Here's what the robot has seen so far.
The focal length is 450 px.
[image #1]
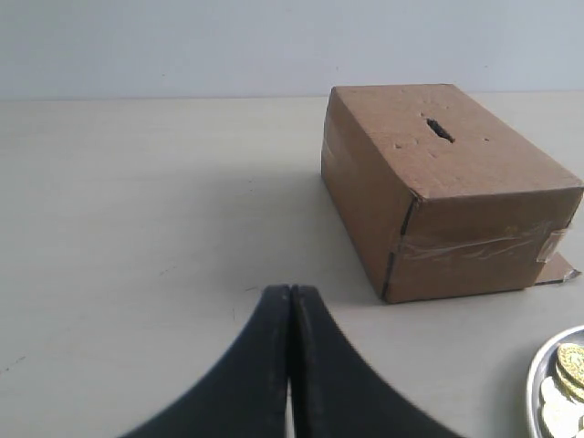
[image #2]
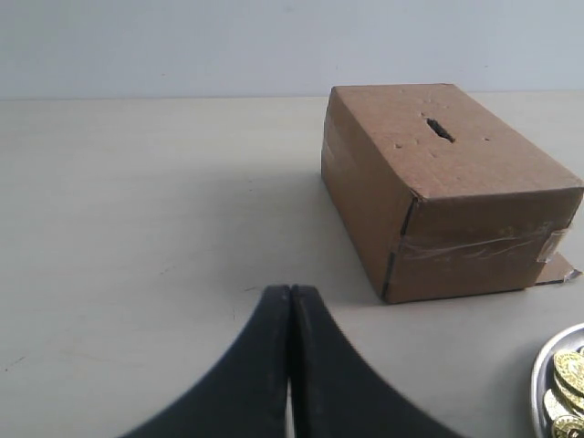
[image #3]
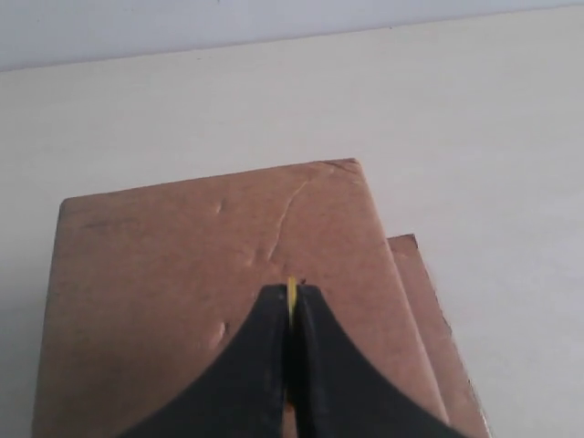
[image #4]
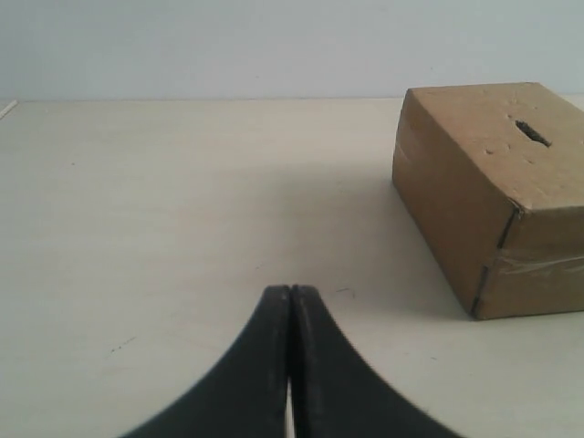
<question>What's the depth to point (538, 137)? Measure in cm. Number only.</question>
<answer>34.9</answer>
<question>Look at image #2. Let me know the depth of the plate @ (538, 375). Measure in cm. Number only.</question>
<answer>29.4</answer>
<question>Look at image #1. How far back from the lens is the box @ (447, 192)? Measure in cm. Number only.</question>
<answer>29.7</answer>
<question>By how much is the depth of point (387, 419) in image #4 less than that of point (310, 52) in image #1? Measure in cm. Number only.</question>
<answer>59.1</answer>
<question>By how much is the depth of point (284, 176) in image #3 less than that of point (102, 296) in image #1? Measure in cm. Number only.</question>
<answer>13.8</answer>
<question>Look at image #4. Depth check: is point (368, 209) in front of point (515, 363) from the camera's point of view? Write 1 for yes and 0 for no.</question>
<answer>0</answer>
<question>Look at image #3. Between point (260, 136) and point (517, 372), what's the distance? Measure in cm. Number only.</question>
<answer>23.6</answer>
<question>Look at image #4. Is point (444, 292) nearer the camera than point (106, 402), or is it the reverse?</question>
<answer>point (106, 402)</answer>
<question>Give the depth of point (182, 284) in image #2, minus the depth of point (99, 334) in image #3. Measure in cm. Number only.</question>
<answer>19.2</answer>
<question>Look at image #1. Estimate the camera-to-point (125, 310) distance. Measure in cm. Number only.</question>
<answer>33.3</answer>
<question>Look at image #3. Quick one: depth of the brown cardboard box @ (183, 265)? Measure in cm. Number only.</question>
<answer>18.1</answer>
